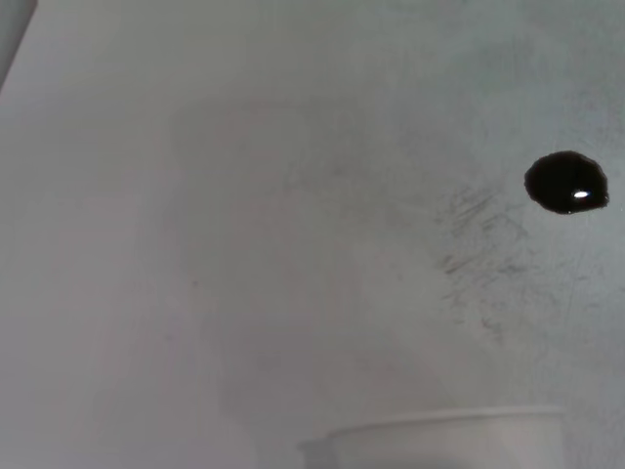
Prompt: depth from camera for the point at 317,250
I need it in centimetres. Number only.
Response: 26.7

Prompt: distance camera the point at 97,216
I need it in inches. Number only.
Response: 11.6

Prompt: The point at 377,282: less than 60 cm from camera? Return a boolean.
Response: true

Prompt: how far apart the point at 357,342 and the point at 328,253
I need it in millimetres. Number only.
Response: 43

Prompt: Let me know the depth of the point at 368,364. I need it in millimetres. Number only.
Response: 240

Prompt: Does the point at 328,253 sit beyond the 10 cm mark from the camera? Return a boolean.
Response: true

